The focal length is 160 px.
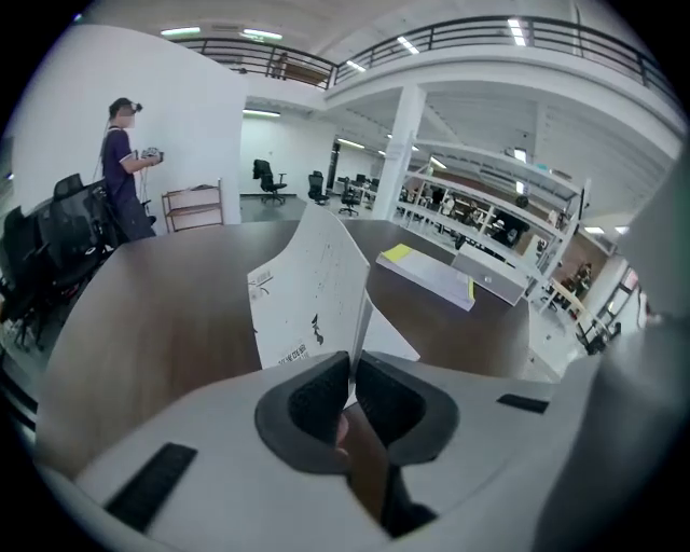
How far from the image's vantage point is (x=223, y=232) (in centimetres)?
43.5

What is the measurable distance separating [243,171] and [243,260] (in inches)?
202.09

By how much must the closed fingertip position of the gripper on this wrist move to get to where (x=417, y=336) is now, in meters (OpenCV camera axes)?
(0.110, 0.051, 0.138)

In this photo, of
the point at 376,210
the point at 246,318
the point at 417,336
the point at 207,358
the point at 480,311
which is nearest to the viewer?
the point at 207,358

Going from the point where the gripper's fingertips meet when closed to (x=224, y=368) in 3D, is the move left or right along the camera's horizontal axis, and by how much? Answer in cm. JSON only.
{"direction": "left", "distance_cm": 15.2}

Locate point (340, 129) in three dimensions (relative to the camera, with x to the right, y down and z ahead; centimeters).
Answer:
(-22.2, -499.8, 450.4)

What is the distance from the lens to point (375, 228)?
0.73 metres

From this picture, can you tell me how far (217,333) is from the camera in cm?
18.2

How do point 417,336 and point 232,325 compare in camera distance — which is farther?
point 417,336

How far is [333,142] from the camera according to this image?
4621 mm

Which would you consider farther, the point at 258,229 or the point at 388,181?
the point at 388,181

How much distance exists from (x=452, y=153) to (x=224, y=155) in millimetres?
2945

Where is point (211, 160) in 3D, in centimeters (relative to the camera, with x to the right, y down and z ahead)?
(-170.9, -145.7, 144.7)

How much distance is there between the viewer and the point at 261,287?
256mm

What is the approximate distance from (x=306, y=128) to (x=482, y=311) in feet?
19.70

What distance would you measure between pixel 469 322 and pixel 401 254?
266mm

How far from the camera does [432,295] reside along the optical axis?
0.35 metres

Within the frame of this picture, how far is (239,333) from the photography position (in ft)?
0.63

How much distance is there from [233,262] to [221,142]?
2.37m

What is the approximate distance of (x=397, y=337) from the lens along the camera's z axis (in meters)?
0.24

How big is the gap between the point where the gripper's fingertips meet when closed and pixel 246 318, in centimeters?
19.0

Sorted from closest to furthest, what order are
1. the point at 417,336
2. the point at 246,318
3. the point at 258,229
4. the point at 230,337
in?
the point at 230,337 < the point at 246,318 < the point at 417,336 < the point at 258,229

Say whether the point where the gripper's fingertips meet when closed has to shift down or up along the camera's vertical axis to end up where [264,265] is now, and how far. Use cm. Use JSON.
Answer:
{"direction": "up", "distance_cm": 7.0}

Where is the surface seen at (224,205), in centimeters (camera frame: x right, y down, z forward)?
(-169.2, -96.5, 184.9)

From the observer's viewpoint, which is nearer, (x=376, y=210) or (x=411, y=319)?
(x=411, y=319)

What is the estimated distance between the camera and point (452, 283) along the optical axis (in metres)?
0.40

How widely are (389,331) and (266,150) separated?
5572 mm
